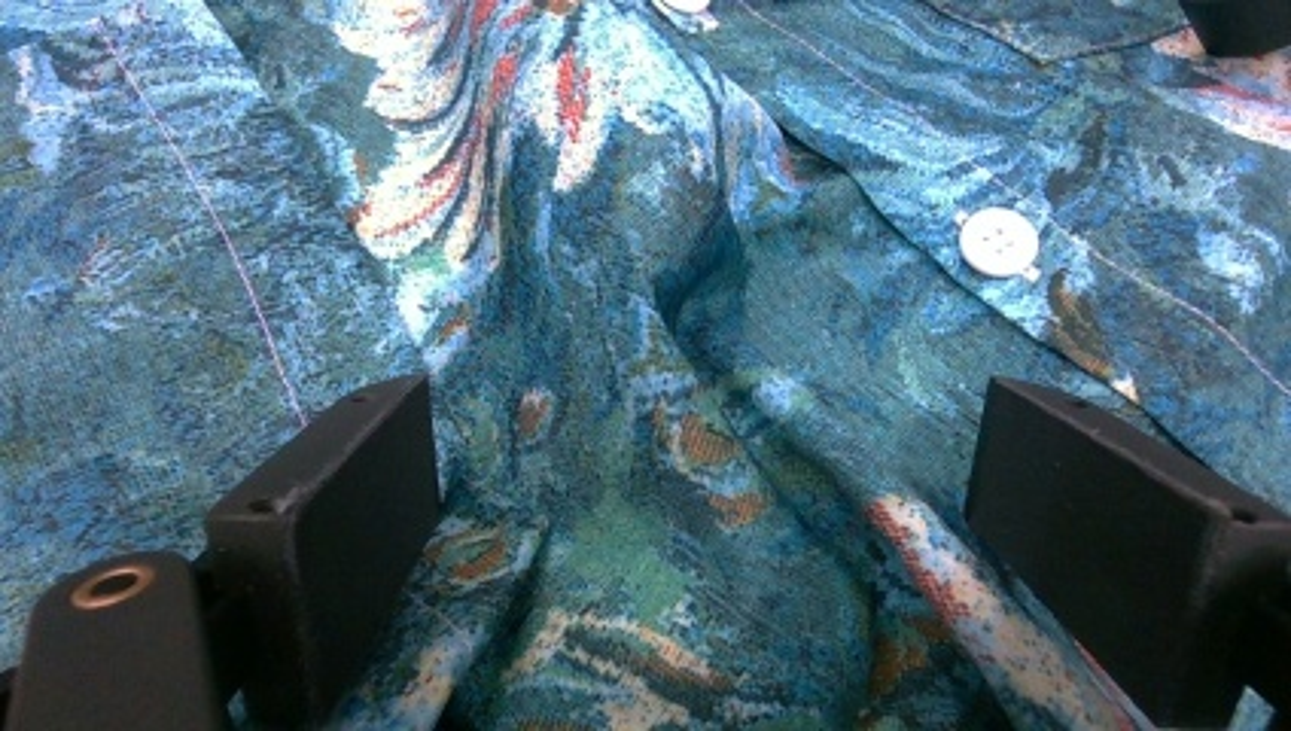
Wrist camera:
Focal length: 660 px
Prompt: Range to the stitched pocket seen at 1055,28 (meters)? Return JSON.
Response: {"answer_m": 0.133}

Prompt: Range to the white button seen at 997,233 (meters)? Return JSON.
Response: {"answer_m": 0.114}

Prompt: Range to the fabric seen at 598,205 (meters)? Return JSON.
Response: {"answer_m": 0.109}

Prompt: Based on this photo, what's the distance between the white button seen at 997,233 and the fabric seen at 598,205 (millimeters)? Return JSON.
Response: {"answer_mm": 69}

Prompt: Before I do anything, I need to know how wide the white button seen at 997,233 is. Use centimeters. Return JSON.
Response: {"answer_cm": 1.3}

